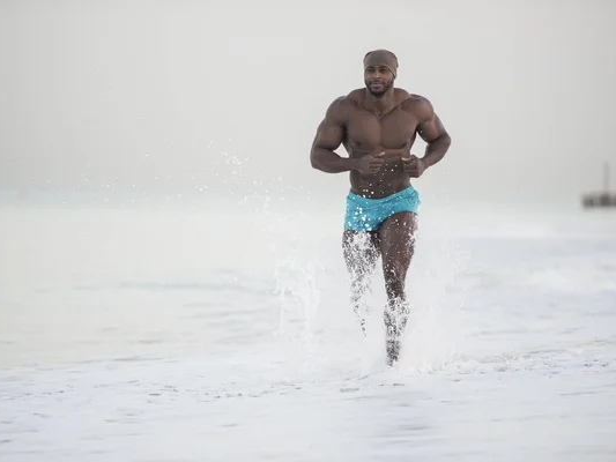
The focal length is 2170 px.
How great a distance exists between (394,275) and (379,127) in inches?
36.1

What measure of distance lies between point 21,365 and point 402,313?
2.65 metres

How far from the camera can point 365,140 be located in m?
13.4

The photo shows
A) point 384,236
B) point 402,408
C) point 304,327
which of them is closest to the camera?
point 402,408

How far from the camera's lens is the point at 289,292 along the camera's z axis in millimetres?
25437

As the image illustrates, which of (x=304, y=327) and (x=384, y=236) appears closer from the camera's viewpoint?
(x=384, y=236)

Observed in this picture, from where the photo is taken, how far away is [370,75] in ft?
43.0

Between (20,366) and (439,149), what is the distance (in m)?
3.07

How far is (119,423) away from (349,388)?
2024 millimetres

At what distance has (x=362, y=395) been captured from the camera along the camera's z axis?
11.4 metres

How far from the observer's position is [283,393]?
11656 millimetres

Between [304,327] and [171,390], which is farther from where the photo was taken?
[304,327]

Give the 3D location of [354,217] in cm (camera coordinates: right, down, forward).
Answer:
(29, -8, 1371)

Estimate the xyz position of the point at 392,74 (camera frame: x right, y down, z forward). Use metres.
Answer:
(0.51, -0.95, 13.18)

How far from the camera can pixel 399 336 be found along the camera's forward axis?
43.7 feet

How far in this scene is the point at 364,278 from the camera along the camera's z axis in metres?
13.8

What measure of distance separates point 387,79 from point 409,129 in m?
0.43

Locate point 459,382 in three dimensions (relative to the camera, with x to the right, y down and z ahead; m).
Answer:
(0.84, 0.85, 12.09)

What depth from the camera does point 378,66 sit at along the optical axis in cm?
1310

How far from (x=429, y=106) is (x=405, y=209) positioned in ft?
2.33

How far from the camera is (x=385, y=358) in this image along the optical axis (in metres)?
13.5

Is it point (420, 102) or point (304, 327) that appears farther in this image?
point (304, 327)

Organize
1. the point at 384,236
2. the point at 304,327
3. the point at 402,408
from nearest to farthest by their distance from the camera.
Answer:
the point at 402,408 → the point at 384,236 → the point at 304,327
